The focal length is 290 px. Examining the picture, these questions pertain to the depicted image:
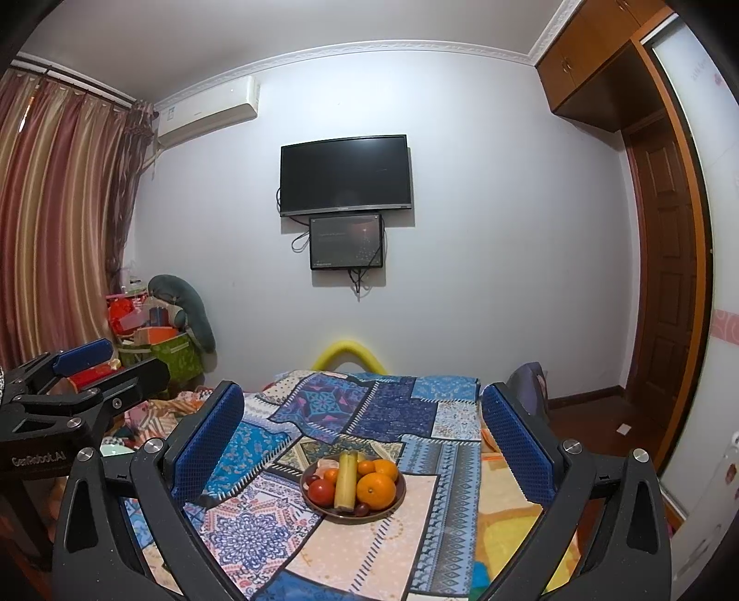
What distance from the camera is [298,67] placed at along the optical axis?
139.2cm

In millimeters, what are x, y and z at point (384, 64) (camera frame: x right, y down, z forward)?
(155, -1555, 1347)

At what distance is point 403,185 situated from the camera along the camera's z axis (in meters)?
1.406

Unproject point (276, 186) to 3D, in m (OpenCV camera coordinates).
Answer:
(-0.495, -0.705, 1.532)

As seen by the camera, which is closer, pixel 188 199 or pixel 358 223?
pixel 358 223

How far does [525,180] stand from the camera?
138.3 cm

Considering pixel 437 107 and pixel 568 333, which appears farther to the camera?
pixel 568 333

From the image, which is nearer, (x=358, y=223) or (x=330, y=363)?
(x=358, y=223)

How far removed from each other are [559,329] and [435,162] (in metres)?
1.268

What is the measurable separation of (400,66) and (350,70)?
325 mm

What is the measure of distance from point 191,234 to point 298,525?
1830 mm

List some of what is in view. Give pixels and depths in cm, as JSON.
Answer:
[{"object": "black wall television", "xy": [345, 174], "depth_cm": 142.0}, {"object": "long yellow-green stalk", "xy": [347, 479], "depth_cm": 40.9}, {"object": "round dark brown dish", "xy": [351, 518], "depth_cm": 36.2}, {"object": "red tomato", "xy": [322, 491], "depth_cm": 39.4}]

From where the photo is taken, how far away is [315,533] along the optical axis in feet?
1.123

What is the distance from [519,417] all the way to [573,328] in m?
1.911

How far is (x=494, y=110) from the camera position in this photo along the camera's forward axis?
4.368 ft

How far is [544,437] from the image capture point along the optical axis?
7.6 cm

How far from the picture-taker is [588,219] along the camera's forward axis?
136.1 cm

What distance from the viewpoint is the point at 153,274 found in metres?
1.689
